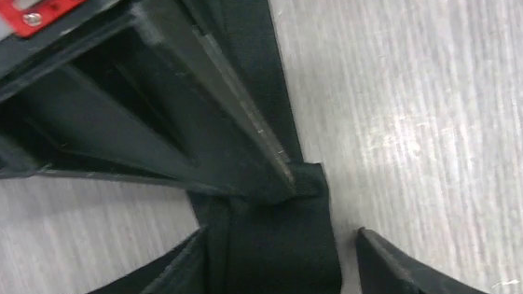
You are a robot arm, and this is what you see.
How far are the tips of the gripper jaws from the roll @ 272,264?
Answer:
0.016 meters.
